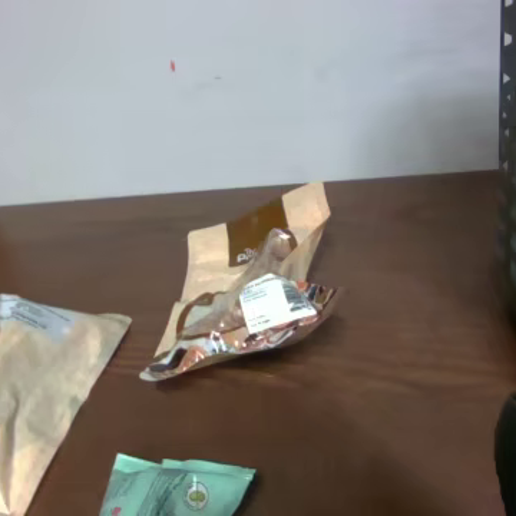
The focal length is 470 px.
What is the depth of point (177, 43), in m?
0.56
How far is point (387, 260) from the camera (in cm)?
43.8
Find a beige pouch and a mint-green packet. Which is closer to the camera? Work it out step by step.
Beige pouch: pixel (29, 360), depth ≈ 34.8 cm
Mint-green packet: pixel (175, 488), depth ≈ 23.2 cm
Comparison: 23.2 < 34.8
Closer to the camera: mint-green packet
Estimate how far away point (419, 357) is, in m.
0.33
